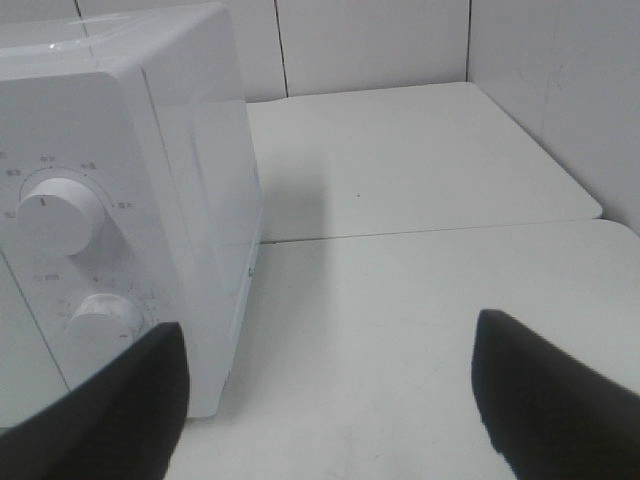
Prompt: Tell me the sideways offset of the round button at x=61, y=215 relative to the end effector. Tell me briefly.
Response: Maybe 0.125 meters left.

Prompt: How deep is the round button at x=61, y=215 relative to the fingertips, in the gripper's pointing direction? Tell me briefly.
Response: Roughly 0.134 meters.

